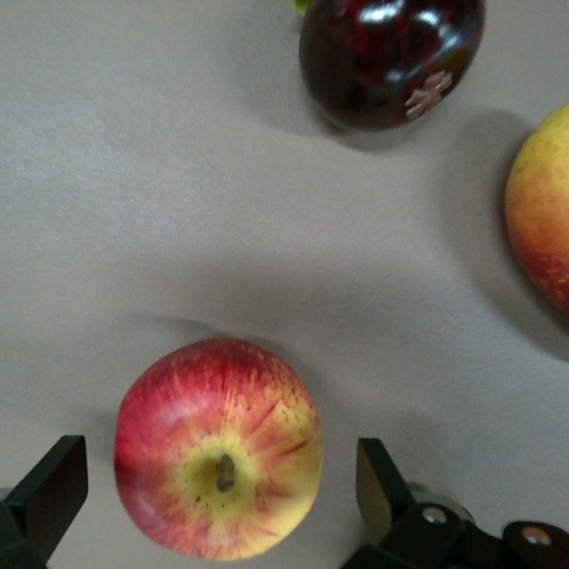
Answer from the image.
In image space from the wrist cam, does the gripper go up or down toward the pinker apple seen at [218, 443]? up
